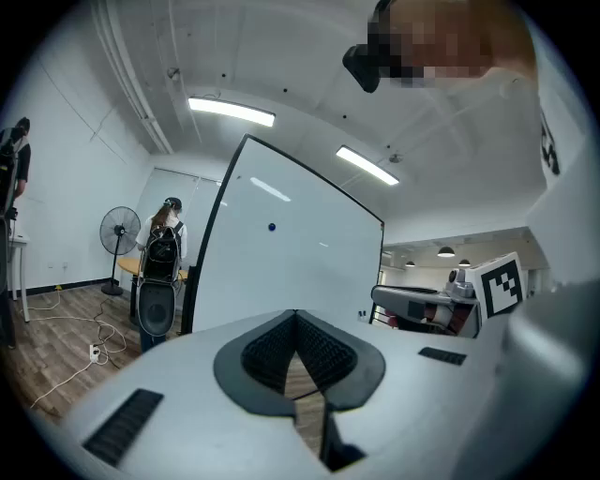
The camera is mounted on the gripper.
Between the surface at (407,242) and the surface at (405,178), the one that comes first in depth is the surface at (405,178).
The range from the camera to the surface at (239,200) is 49 centimeters.
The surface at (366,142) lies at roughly 221 centimeters from the camera.
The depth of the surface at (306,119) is 189 centimeters.
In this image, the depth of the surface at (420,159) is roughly 192 centimeters.
